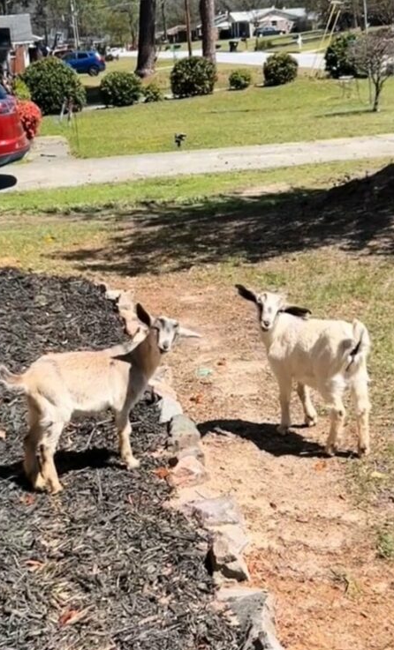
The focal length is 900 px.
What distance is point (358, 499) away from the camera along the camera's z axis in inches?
191

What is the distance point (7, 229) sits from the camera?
12399 mm

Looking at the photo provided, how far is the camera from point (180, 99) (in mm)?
33608

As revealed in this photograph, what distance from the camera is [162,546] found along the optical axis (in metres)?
3.93

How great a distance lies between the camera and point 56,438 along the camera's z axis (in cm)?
434

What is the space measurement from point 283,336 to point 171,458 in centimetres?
111

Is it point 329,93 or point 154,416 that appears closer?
point 154,416

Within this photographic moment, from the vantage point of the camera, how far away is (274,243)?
10.4m

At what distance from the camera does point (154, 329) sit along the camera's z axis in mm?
4653

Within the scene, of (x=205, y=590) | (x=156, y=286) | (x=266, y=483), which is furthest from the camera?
(x=156, y=286)

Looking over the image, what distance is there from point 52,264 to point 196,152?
35.4 feet

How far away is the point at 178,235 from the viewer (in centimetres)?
1143

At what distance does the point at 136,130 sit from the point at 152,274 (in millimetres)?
16702

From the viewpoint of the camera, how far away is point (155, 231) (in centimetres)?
1182

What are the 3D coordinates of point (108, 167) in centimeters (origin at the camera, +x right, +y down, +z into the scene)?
(-185, -329, 1872)

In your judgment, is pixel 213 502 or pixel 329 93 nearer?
pixel 213 502

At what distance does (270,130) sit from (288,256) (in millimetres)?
13948

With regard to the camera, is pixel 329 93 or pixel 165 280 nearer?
pixel 165 280

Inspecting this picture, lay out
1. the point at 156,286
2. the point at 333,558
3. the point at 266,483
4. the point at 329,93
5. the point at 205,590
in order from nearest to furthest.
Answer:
the point at 205,590
the point at 333,558
the point at 266,483
the point at 156,286
the point at 329,93

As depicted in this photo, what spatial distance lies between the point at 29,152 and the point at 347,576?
18.7 m

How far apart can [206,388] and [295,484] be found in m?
1.66

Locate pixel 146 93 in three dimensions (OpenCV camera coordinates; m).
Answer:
(-1.95, -8.88, 34.49)

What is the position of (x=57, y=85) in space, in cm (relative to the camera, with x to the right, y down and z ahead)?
(-489, -841, 3164)
